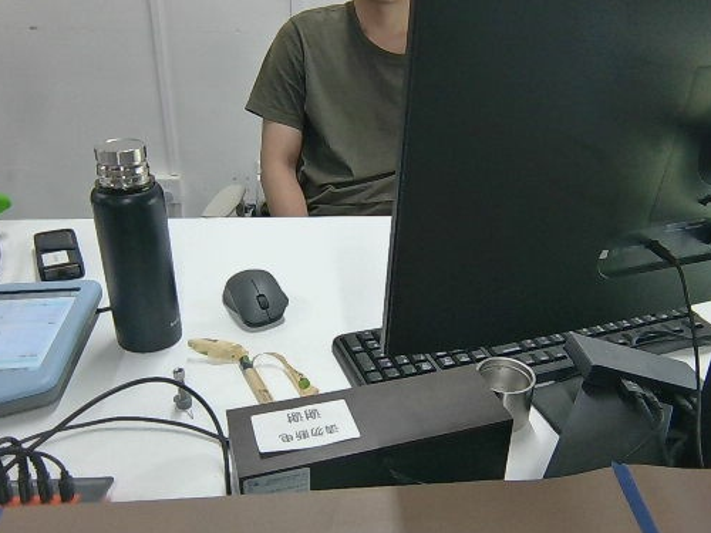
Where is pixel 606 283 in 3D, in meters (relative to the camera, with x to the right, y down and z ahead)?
(0.204, 0.014, 0.524)

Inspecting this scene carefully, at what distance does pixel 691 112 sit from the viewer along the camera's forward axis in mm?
463

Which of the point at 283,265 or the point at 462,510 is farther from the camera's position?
the point at 283,265

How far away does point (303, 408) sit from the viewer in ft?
1.81

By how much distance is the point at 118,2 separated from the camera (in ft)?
6.69

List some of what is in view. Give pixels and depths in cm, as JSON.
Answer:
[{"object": "seated person", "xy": [347, 87], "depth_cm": 135.4}]

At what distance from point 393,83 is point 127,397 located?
2.967 feet

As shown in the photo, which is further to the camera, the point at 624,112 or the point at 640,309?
the point at 640,309

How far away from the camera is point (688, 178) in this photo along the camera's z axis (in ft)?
1.62

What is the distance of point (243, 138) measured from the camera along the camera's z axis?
7.408 feet

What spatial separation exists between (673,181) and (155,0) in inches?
75.43

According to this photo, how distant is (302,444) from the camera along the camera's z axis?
0.51 m

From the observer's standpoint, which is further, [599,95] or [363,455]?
[363,455]

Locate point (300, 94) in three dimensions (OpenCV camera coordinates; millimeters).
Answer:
(-111, -352, 1361)

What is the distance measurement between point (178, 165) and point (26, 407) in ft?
5.67

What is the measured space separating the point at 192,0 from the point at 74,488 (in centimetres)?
183.4

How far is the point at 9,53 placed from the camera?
6.839 ft

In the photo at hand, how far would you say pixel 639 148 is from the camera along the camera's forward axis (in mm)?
465
